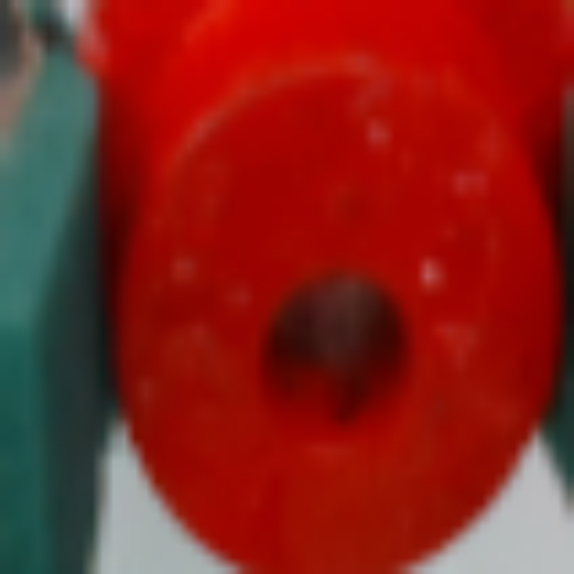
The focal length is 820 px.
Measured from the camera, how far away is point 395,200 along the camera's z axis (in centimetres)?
8.8

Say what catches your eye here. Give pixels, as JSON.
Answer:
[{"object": "red gear", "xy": [319, 330]}]

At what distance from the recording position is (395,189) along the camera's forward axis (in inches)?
3.48

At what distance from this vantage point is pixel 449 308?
0.299 feet

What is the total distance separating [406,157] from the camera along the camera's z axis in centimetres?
8.8

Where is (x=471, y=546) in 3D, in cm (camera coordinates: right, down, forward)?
(6.7, 9.3, 28.3)

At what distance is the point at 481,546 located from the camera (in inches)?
11.20

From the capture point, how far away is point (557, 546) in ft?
0.957

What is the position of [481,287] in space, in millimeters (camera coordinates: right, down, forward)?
(22, 0, 91)

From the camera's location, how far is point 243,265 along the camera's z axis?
0.288ft

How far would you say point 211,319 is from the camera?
8.9 centimetres
